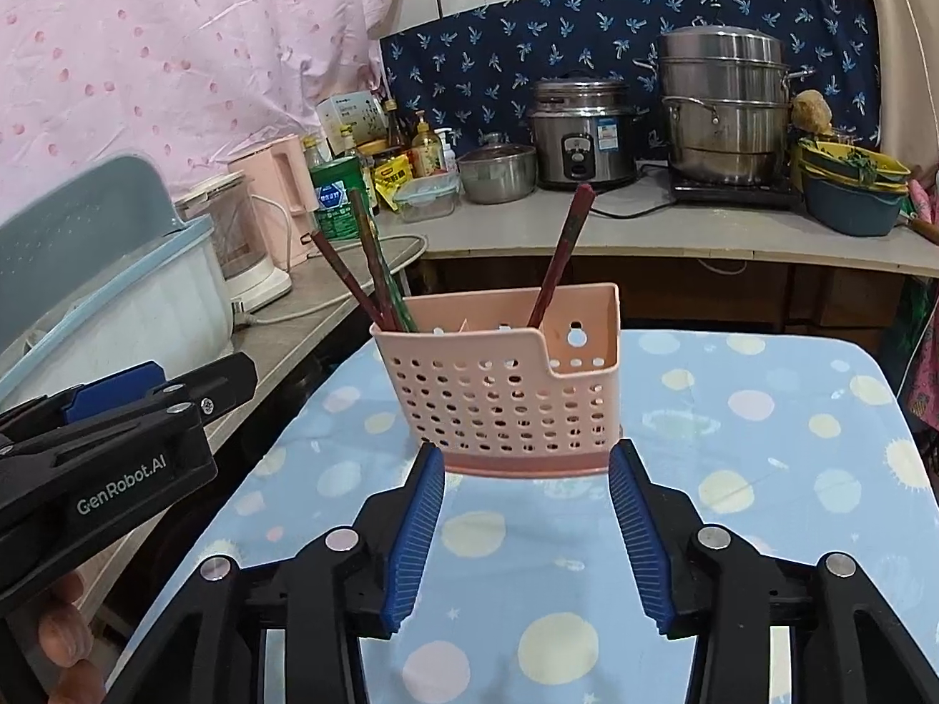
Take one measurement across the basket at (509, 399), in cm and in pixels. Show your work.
Actual size ~ 16.0 cm
Edge pixels: (493, 290), (504, 477)
Size in pixels = sqrt((504 - 493)**2 + (477 - 290)**2) = 187 px
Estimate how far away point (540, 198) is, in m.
0.954
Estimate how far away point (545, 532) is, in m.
0.319
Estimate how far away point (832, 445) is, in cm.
32.8
